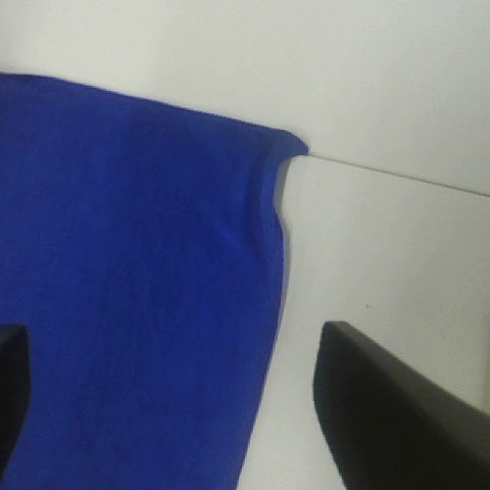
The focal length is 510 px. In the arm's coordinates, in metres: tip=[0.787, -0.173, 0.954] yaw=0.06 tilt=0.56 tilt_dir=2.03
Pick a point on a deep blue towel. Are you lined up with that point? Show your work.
Deep blue towel: pixel (103, 219)
Going straight down, the gripper lands at: (241, 322)
Gap right in the image ≈ -0.095 m
Gap up in the image ≈ 0.070 m
Image right, in the arm's axes = (cos(yaw), sin(yaw)) = (cos(0.06), sin(0.06)) = (0.998, 0.060)
Image up, in the arm's axes = (-sin(yaw), cos(yaw)) = (-0.060, 0.998)
Move = gap right × image right + gap up × image up = -0.095 × (0.998, 0.060) + 0.070 × (-0.060, 0.998) = (-0.099, 0.064) m
New position = tip + move = (0.787, -0.173) + (-0.099, 0.064) = (0.688, -0.109) m
Distance to move = √((-0.099)² + 0.064²) = 0.118 m
Lined up (within 0.02 m)? 0.118 ≥ 0.02, so no
